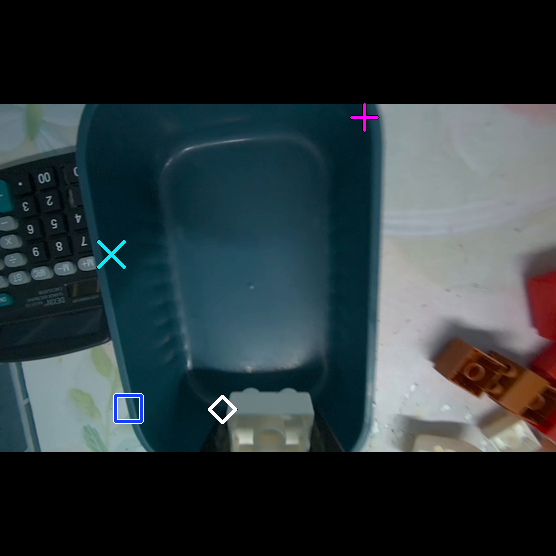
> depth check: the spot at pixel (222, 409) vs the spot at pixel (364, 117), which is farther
The spot at pixel (222, 409)
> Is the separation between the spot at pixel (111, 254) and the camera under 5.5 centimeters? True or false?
False
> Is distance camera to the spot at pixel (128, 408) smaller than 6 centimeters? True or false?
False
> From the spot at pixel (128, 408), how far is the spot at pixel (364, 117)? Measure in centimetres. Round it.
22 centimeters
